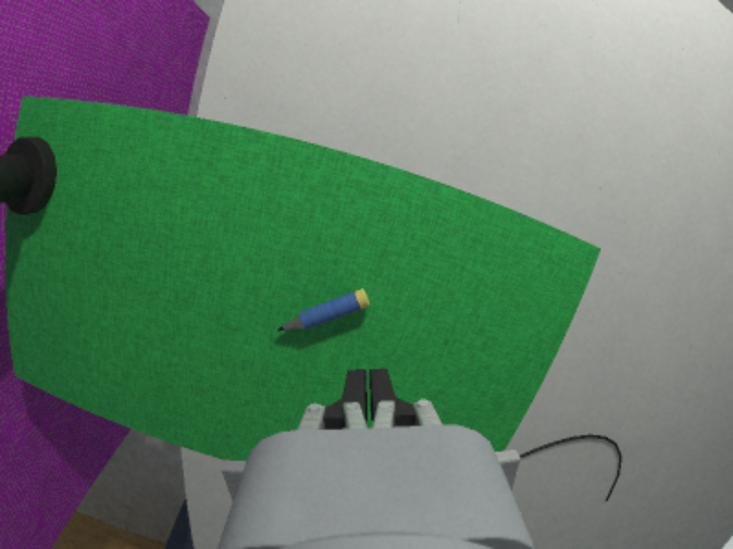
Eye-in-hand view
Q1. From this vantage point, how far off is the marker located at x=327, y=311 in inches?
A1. Its depth is about 14.1 inches.

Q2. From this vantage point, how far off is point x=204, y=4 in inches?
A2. Its depth is about 35.8 inches.

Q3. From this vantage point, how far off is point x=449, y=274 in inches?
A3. Its depth is about 14.6 inches.

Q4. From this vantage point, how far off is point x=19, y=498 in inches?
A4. Its depth is about 16.1 inches.

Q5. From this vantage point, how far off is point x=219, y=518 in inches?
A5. Its depth is about 17.8 inches.

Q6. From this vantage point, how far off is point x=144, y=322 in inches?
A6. Its depth is about 14.6 inches.

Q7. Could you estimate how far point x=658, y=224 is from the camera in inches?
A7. Roughly 14.4 inches.

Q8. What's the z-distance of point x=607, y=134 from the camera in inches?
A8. 13.4 inches.

